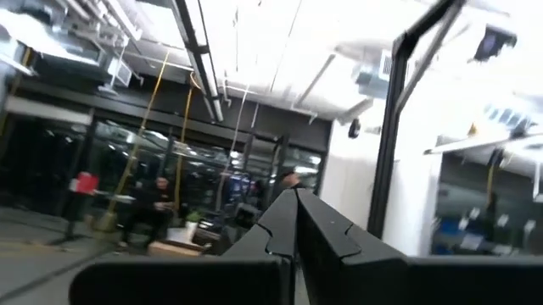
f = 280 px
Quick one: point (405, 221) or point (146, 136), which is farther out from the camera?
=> Point (146, 136)
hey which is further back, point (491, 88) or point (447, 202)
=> Point (447, 202)
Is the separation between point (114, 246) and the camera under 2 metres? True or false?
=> False
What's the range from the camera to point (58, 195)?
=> 4.56 metres
